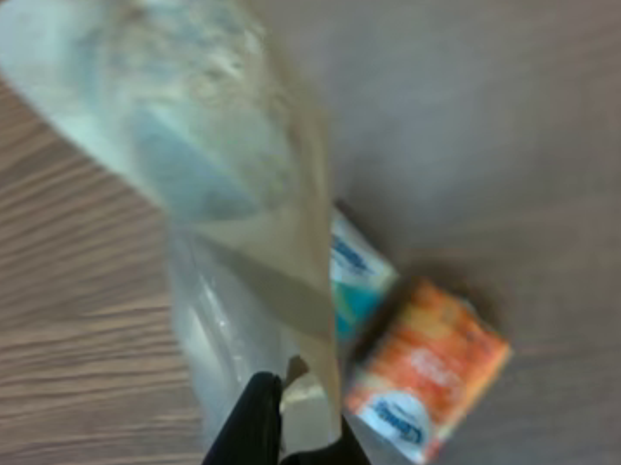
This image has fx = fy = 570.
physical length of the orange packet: 7.3 cm
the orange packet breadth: 4.9 cm
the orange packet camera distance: 25.9 cm
